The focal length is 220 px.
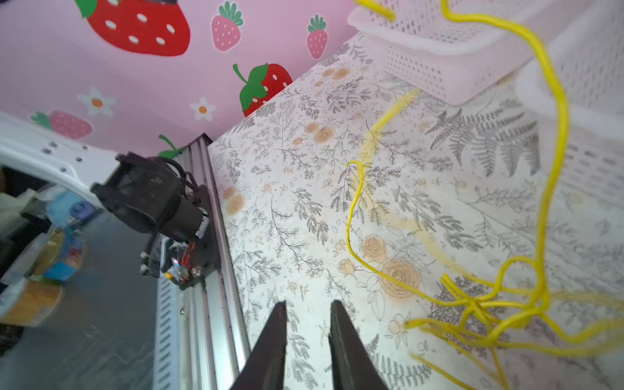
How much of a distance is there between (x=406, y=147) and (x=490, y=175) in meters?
0.103

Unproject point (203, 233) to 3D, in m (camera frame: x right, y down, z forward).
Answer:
(-0.179, 0.070, 0.375)

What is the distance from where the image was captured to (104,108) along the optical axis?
49.4 centimetres

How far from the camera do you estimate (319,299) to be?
24.9cm

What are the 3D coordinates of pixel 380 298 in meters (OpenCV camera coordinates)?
(0.074, 0.105, 0.225)

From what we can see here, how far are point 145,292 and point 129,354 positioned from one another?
83mm

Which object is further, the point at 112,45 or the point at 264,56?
the point at 264,56

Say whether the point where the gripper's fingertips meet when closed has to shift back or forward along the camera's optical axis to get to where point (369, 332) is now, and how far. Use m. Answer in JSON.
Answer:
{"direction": "forward", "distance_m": 0.118}

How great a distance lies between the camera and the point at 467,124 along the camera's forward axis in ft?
0.962

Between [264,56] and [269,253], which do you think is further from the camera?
[264,56]

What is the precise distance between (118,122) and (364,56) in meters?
0.593

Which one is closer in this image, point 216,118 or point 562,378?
point 562,378

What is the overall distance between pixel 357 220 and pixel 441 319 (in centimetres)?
12.6

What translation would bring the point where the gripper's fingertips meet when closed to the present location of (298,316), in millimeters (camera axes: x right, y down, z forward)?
(-10, 85, 154)

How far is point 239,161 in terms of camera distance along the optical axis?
1.549ft

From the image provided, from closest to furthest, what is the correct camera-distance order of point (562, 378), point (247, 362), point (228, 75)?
point (247, 362) → point (562, 378) → point (228, 75)

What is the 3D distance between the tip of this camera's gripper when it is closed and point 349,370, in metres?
0.037

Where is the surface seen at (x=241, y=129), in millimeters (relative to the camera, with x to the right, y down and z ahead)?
(-165, -141, 544)

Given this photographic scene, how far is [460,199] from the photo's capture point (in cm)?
24.6

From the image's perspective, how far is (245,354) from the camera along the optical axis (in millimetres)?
249

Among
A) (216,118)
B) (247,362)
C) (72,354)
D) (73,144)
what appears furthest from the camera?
(216,118)

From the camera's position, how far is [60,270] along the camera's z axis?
46.3 cm

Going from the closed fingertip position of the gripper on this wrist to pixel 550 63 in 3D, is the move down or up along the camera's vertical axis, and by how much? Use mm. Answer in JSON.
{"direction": "up", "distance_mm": 143}

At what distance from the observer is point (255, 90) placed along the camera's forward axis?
0.609 metres

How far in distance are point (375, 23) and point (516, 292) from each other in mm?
430

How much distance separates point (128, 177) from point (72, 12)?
363 mm

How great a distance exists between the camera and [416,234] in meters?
0.244
